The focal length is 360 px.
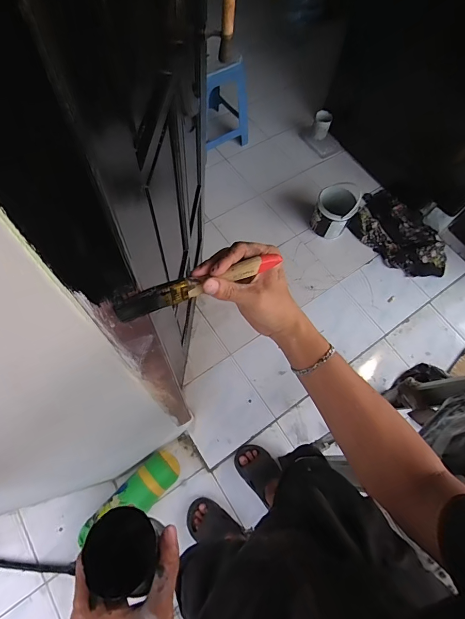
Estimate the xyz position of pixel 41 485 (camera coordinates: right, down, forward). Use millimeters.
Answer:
(-662, 605, 1279)

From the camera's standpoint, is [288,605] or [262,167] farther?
[262,167]

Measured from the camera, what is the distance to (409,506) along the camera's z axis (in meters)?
0.364

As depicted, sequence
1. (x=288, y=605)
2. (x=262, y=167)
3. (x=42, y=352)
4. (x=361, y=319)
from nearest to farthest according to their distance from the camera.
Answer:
1. (x=288, y=605)
2. (x=42, y=352)
3. (x=361, y=319)
4. (x=262, y=167)

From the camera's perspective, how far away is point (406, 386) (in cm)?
120.4

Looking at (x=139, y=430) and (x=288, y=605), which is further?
(x=139, y=430)

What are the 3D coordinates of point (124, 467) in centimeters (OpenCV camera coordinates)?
(-38.8, 56.0, 132.3)

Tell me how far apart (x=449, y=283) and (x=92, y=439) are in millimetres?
1645

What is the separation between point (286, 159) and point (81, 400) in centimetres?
162.4

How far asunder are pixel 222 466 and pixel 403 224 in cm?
136.1

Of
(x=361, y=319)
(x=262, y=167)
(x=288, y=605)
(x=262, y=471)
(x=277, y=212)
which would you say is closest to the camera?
(x=288, y=605)

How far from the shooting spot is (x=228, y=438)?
1.353 meters

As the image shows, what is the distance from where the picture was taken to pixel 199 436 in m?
1.352

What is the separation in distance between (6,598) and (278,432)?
1.000m

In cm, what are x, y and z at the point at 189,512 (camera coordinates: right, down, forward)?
(-14.9, 68.7, 127.7)

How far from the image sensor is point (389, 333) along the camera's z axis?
1.560 meters

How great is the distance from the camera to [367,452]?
386 mm

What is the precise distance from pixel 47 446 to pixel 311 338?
1218mm

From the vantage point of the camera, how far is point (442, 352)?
58.93 inches

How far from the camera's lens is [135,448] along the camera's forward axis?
133.7 cm

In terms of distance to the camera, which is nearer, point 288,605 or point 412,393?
point 288,605

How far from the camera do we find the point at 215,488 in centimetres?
131.6

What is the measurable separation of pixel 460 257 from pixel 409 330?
1.523ft
